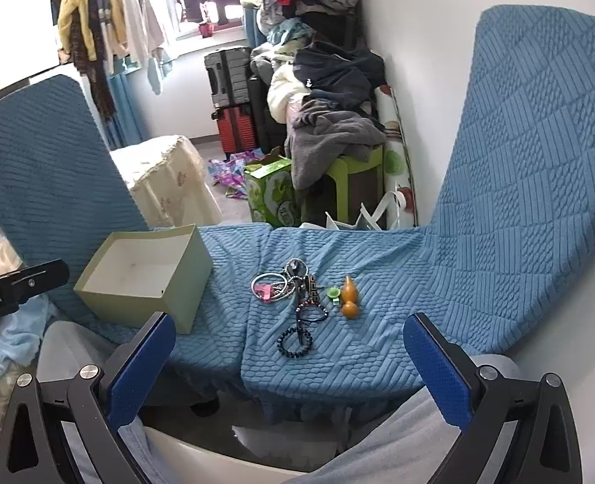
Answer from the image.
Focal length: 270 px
Question: Please report the distance between the lens and the orange gourd pendant at (349, 297). (Unit: cm) Roughly is fine.
Answer: 45 centimetres.

Question: Find the distance between the pink charm at (269, 288) and the camera. (Unit: cm) Roughly is fine.
Answer: 48 centimetres.

Question: Is it the case that the spot at (162, 127) lies farther from the camera than the spot at (188, 247)?
Answer: Yes.

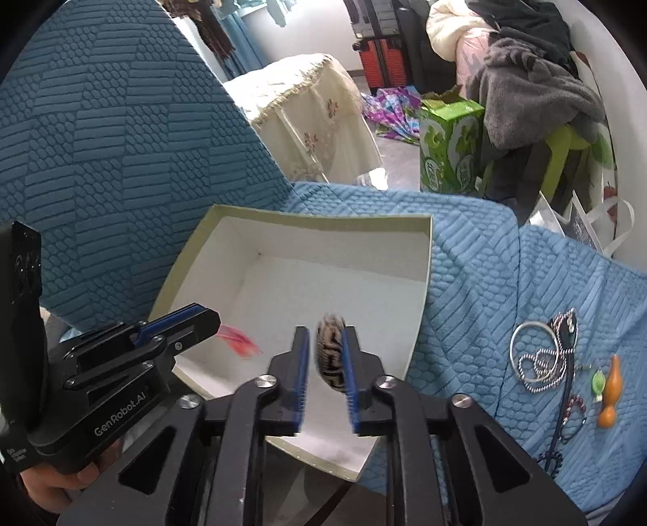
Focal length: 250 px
Question: Please report the distance between the lens and the blue textured cover at (485, 259). (Unit: cm) Roughly is fine.
Answer: 24 centimetres.

Question: Find the distance between the spot at (191, 211) and the camera. (Unit: cm) Roughly is fine.
Answer: 27 centimetres.

Question: Is it the case that the spot at (200, 268) lies farther from the camera than the spot at (361, 118)?
Answer: No.

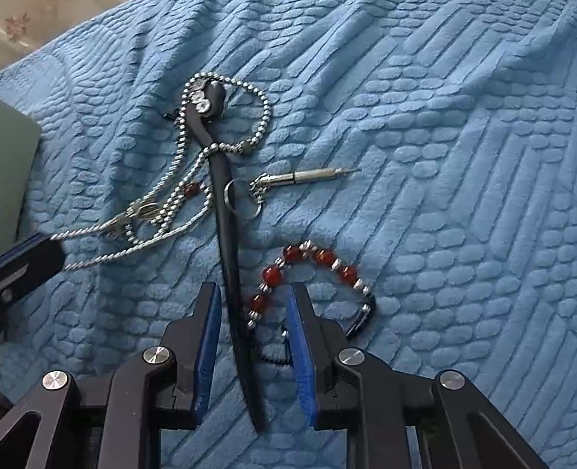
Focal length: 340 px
Question: Please report the distance between the lens and the blue textured blanket at (498, 180). (Unit: cm) Roughly is fine.
Answer: 14 centimetres.

Question: Find the distance between the spot at (149, 391) and the camera. (Unit: cm) Roughly is fine.
Answer: 7 centimetres.

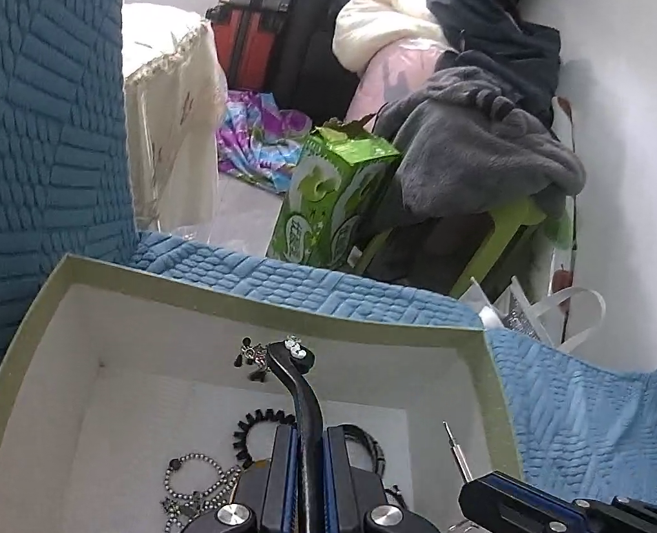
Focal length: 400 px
Question: Please report the distance between the lens and the spot at (451, 279). (Unit: cm) Roughly is fine.
Answer: 86 centimetres.

Question: Find the distance between the spot at (183, 413) and the camera. (Unit: cm) Roughly is fine.
Answer: 24 centimetres.

